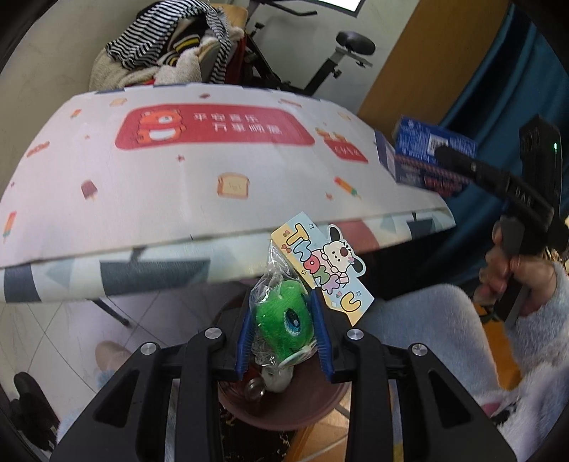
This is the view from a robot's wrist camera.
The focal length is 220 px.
Q1. Give me the range from the camera to the brown trash bin at (284, 402).
A1. 374 mm

Q2. Depth of the spot at (132, 266) from the viewer?
A2. 173 mm

Q3. The spot at (154, 277) or the spot at (313, 107), farther from camera?
A3. the spot at (313, 107)

Q4. which is deeper the spot at (118, 191) or the spot at (354, 161)
A4. the spot at (354, 161)

Q5. How distant is the brown trash bin at (284, 402) from the spot at (154, 277)?
A5. 394 mm

